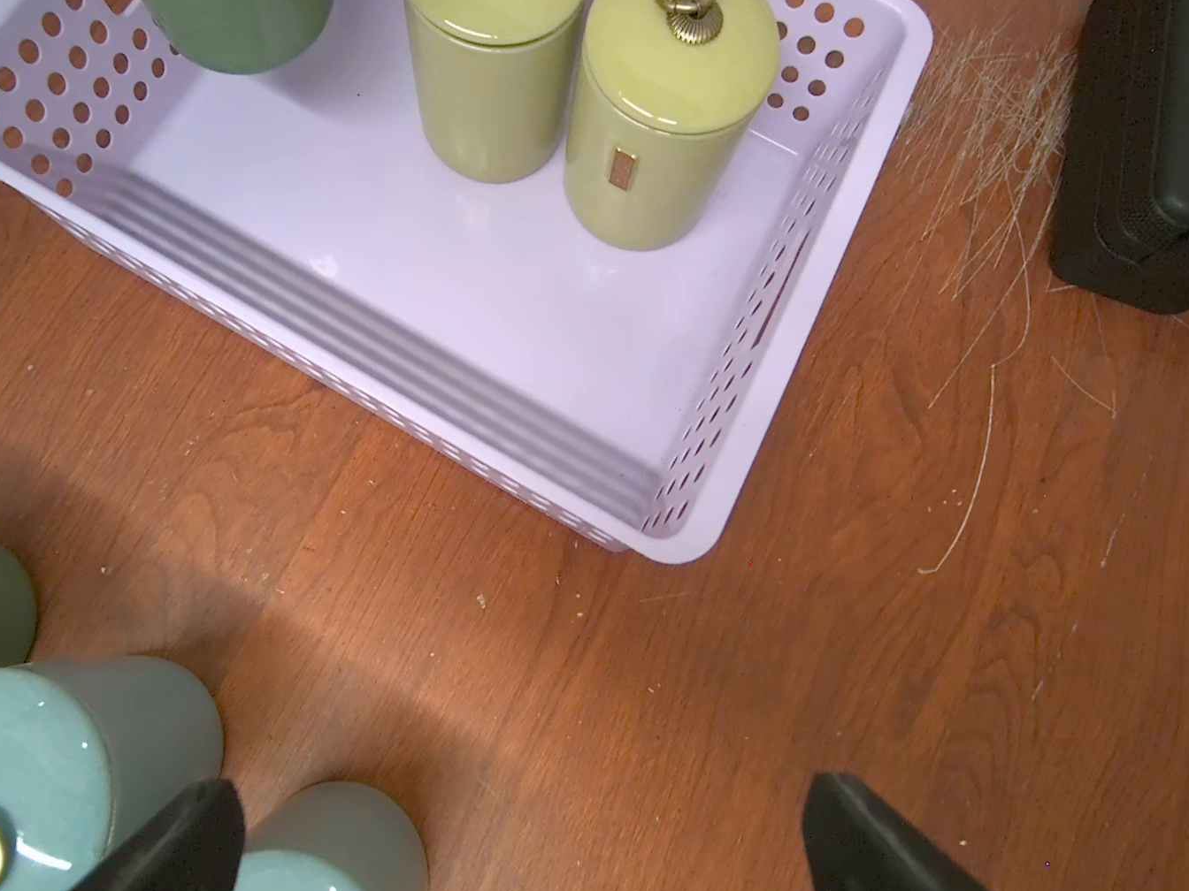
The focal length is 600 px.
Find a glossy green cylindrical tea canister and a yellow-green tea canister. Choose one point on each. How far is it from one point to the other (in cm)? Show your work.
Glossy green cylindrical tea canister: at (239, 11), depth ≈ 22.8 cm
Yellow-green tea canister: at (681, 34), depth ≈ 22.6 cm
Offset across the image ≈ 16.9 cm
Depth offset = 22.8 - 22.6 = 0.2 cm
Distance = √(offset across the image² + depth offset²) = √(16.9² + 0.2²) = 16.9 cm
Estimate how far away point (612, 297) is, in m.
0.305
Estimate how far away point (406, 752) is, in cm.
25.9
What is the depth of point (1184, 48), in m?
0.274
